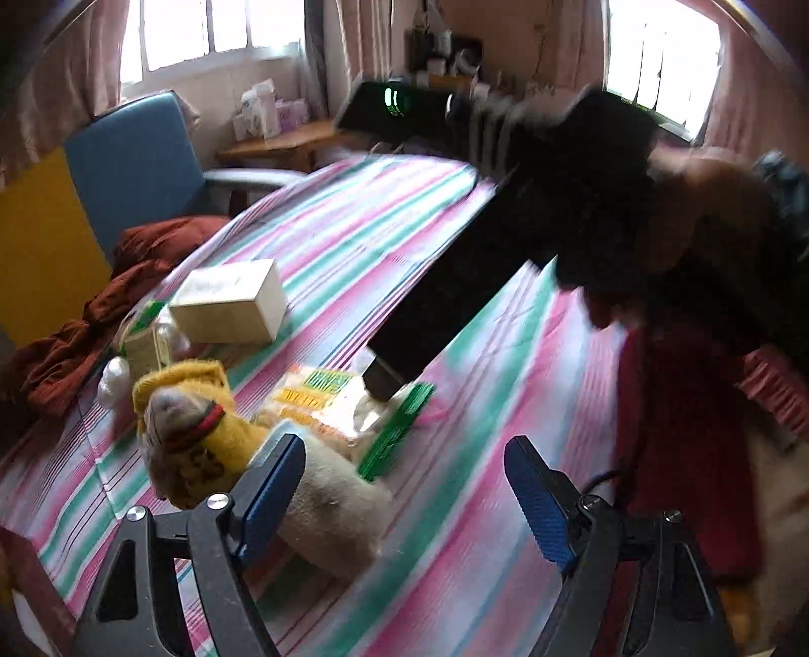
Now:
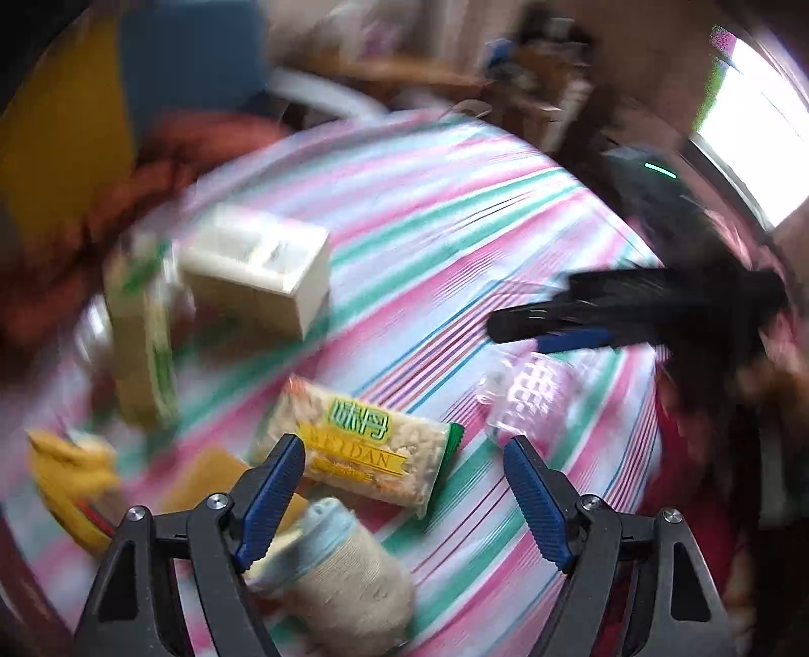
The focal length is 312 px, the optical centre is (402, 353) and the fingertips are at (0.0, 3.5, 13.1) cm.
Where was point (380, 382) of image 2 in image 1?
[339, 351]
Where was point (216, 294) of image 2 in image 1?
[201, 328]
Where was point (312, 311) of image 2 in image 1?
[276, 321]
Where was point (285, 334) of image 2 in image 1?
[259, 342]
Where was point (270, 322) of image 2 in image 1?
[245, 337]
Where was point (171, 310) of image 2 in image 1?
[171, 345]
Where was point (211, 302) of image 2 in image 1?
[199, 338]
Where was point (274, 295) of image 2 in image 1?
[240, 303]
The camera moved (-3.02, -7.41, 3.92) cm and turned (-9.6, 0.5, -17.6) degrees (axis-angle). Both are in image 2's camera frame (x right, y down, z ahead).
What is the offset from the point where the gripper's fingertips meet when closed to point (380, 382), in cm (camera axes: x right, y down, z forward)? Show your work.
Same point in image 1: (339, 351)
Lens distortion: small
With the camera's turn undone = (339, 351) rotated by (9.6, -0.5, 17.6) degrees = (347, 279)
Parallax in y = 279 − 382 = -103 px
Pixels from centre = 279 − 353 = -74 px
Depth = (focal length × move down − pixels from centre × move ahead) ÷ parallax = (312 × (-7.41) − (-74) × 3.92) ÷ (-103) = (-2311.92 − (-290.08)) ÷ (-103) = -2021.84 ÷ (-103) = 19.6 cm
Right of the camera = (x − centre x) × depth ÷ focal length = (380 − 402) × 19.6 ÷ 312 = -1.4 cm
Down from the camera = (y − centre y) × depth ÷ focal length = (382 − 353) × 19.6 ÷ 312 = 1.8 cm
From the fingertips = (right, down, depth) − fingertips = (-1.4, 1.8, 19.6) − (0.0, 3.5, 13.1) = (-1.4, -1.7, 6.5) cm
Between the fingers? no
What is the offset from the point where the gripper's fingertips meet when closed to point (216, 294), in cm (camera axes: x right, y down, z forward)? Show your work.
Same point in image 1: (201, 328)
Lens distortion: too large to triangulate
Estimated depth ≈ 17.4 cm
Right of the camera ≈ -12.2 cm
Down from the camera ≈ -3.8 cm
From the fingertips = (right, down, depth) − fingertips = (-12.2, -3.8, 17.4) − (0.0, 3.5, 13.1) = (-12.2, -7.3, 4.3) cm
Between the fingers? no
